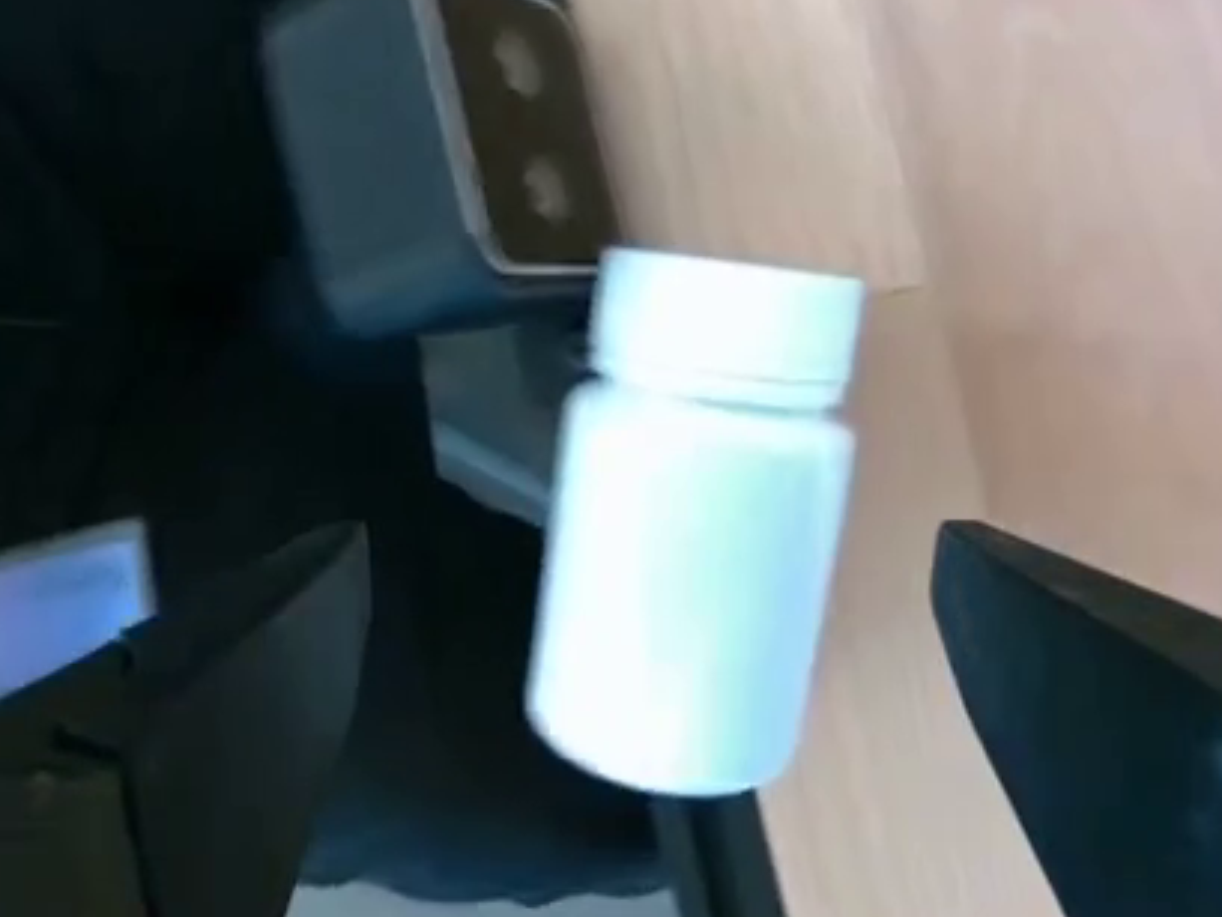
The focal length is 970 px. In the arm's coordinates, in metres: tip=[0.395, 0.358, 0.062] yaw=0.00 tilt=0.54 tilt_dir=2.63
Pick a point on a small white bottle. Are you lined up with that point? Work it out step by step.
Small white bottle: pixel (706, 458)
Going straight down, the gripper lands at: (757, 484)
Offset right in the image ≈ 0.005 m (as if seen from straight overhead; perspective puts the point's pixel left of the landing spot)
Offset up in the image ≈ 0.010 m
Image right, in the arm's axes = (cos(yaw), sin(yaw)) = (cos(0.00), sin(0.00)) = (1.000, 0.000)
Image up, in the arm's axes = (-sin(yaw), cos(yaw)) = (0.000, 1.000)
Move = offset right * image right + offset up * image up = 0.005 * (1.000, 0.000) + 0.010 * (0.000, 1.000) = (0.005, 0.010) m
Target = tip + move = (0.395, 0.358) + (0.005, 0.010) = (0.400, 0.368) m
Length of the move = sqrt(0.005^2 + 0.010^2) = 0.011 m
Lined up (within 0.02 m)? 0.011 < 0.02, so yes
